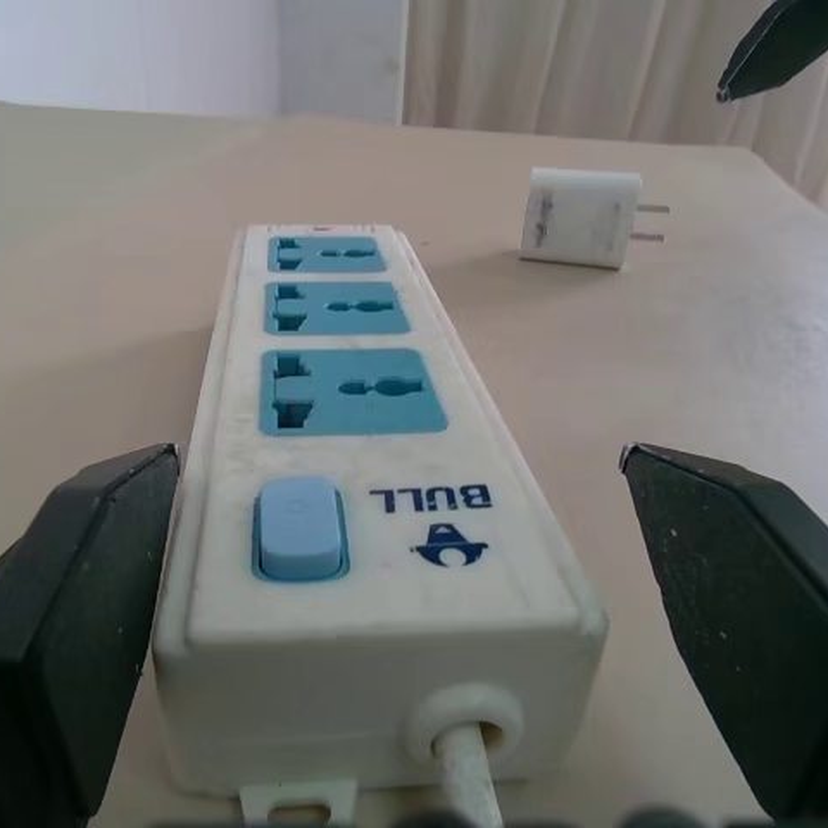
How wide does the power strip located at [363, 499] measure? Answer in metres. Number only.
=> 0.056
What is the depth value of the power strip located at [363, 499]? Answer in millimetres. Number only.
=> 104
